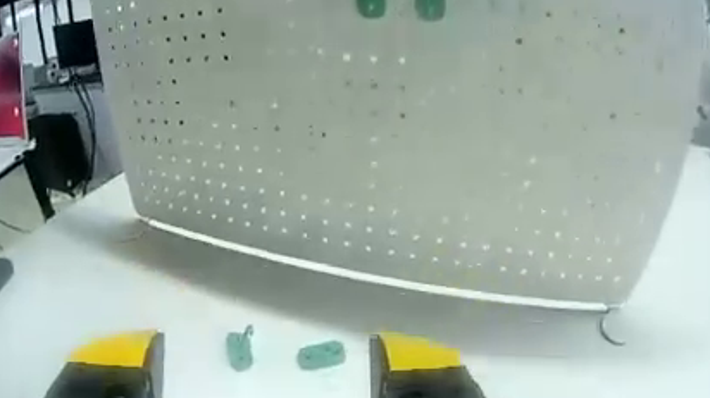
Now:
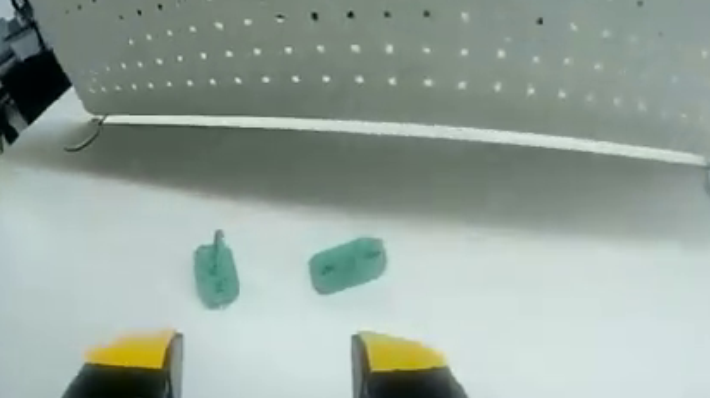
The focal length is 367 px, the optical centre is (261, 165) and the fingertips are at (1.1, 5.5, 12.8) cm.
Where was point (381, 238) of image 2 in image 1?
[346, 342]
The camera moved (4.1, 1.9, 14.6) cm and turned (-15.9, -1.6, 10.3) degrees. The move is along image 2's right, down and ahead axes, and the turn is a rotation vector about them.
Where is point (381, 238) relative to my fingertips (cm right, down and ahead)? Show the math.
Match in image 1: (346, 342)
Lens distortion: too large to triangulate
Depth by eye ≈ 21.2 cm
Right of the camera ≈ 7.3 cm
Down from the camera ≈ 4.5 cm
From the fingertips = (right, down, depth) - fingertips = (7.3, 4.5, 21.2) - (1.1, 5.5, 12.8) = (6.2, -1.0, 8.4) cm
Would closing now pinch that exact spot? no
